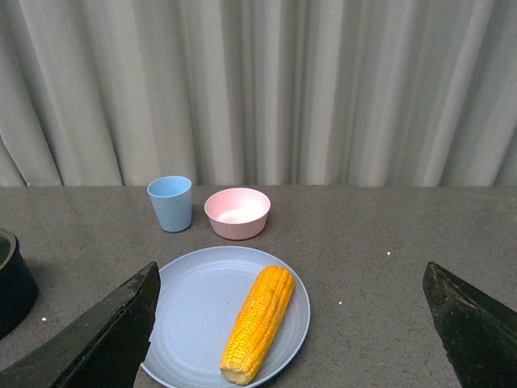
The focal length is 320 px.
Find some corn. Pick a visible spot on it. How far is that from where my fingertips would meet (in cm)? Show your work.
Where the fingertips would meet: pixel (284, 270), depth ≈ 10.0 cm
Corn: pixel (262, 311), depth ≈ 37.1 cm
Ahead = object depth - fingertip depth = 37.1 - 10.0 = 27.1 cm
Right of the fingertips ≈ -0.3 cm
Down from the fingertips ≈ 10.9 cm
Distance = √(ahead² + right² + down²) = √(27.1² + (-0.3)² + 10.9²) = 29.2 cm
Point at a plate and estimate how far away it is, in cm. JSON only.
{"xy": [207, 283], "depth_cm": 46.5}
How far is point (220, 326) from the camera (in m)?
0.40
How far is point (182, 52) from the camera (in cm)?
62.3
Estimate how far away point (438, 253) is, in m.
0.53
